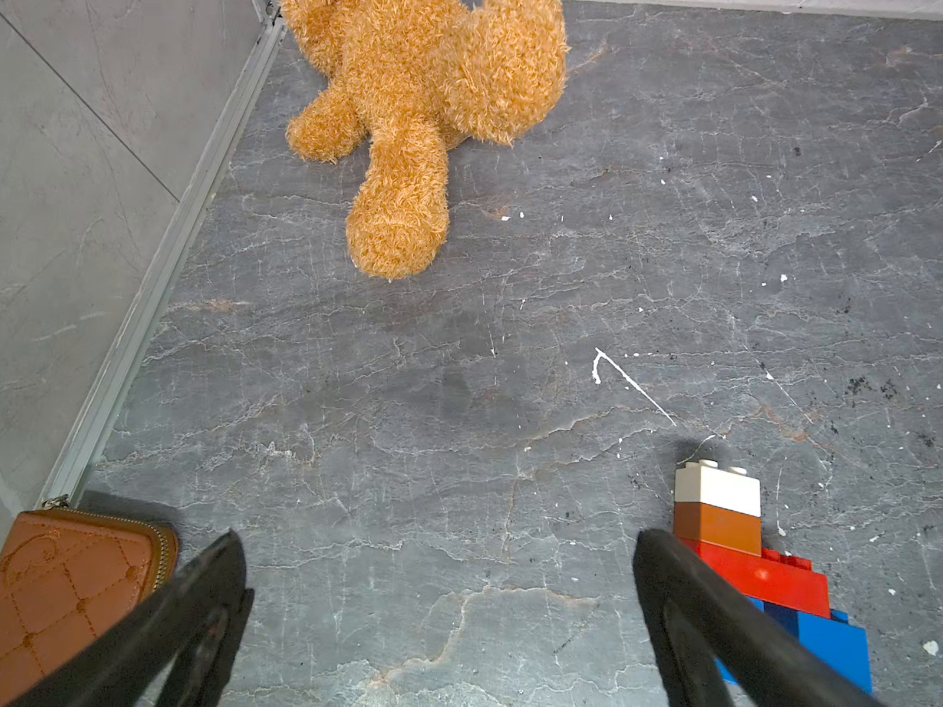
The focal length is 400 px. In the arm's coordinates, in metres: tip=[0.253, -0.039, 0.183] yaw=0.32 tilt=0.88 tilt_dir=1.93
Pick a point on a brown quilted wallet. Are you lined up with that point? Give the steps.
Brown quilted wallet: pixel (81, 565)
Going straight down, the gripper lands at: (459, 538)
Offset right in the picture ≈ -0.224 m
Offset up in the picture ≈ -0.013 m
Picture right, in the arm's axes = (cos(yaw), sin(yaw)) = (cos(0.32), sin(0.32)) = (0.949, 0.315)
Picture up, in the arm's axes = (-sin(yaw), cos(yaw)) = (-0.315, 0.949)
Move = offset right * picture right + offset up * picture up = -0.224 * (0.949, 0.315) + (-0.013) * (-0.315, 0.949) = (-0.208, -0.083) m
Target = tip + move = (0.253, -0.039) + (-0.208, -0.083) = (0.045, -0.122) m
Length of the move = sqrt((-0.208)^2 + (-0.083)^2) = 0.224 m
Lined up (within 0.02 m)? 0.224 >= 0.02, so no
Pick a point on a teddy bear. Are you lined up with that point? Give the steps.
Teddy bear: pixel (439, 72)
Going straight down, the gripper lands at: (459, 538)
Offset right in the picture ≈ -0.004 m
Offset up in the picture ≈ 0.251 m
Picture right, in the arm's axes = (cos(yaw), sin(yaw)) = (cos(0.32), sin(0.32)) = (0.949, 0.315)
Picture up, in the arm's axes = (-sin(yaw), cos(yaw)) = (-0.315, 0.949)
Move = offset right * picture right + offset up * picture up = -0.004 * (0.949, 0.315) + 0.251 * (-0.315, 0.949) = (-0.083, 0.237) m
Target = tip + move = (0.253, -0.039) + (-0.083, 0.237) = (0.170, 0.198) m
Length of the move = sqrt((-0.083)^2 + 0.237^2) = 0.251 m
Lined up (within 0.02 m)? 0.251 >= 0.02, so no
